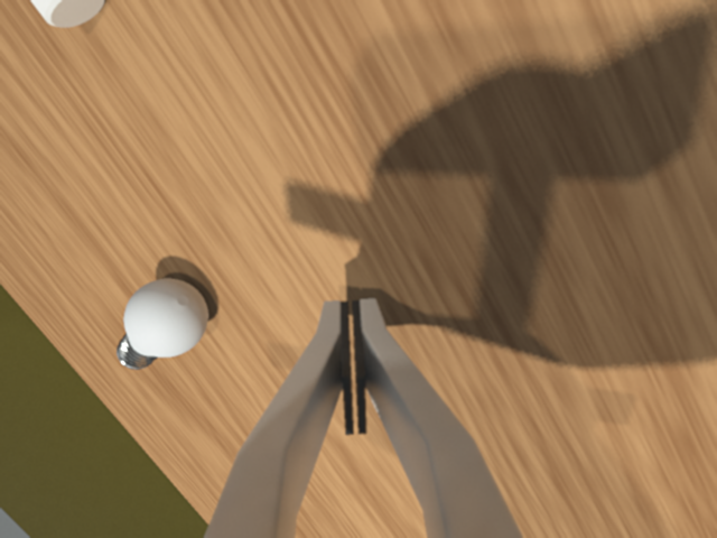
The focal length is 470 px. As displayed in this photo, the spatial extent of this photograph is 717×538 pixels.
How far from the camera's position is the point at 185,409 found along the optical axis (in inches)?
9.71

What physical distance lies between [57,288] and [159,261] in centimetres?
8.2

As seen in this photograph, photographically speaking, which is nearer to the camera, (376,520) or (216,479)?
(376,520)

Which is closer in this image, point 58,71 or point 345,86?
point 345,86

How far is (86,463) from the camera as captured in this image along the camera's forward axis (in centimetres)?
241.6

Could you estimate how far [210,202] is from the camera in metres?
0.169

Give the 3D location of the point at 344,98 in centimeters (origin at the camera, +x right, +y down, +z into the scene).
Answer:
(-0.4, -4.7, 13.0)

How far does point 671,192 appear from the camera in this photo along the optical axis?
4.33 inches

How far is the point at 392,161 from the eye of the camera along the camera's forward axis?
13.4cm

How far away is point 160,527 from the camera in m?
2.443

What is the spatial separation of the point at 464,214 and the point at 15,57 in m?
0.170

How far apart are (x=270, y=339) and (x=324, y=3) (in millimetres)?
123

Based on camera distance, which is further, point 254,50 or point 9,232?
point 9,232

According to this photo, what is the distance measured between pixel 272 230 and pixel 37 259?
0.477 ft

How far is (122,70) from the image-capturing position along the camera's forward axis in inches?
6.12

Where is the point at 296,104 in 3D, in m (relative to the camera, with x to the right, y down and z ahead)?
(-0.018, -0.047, 0.137)

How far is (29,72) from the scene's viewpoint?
172 mm
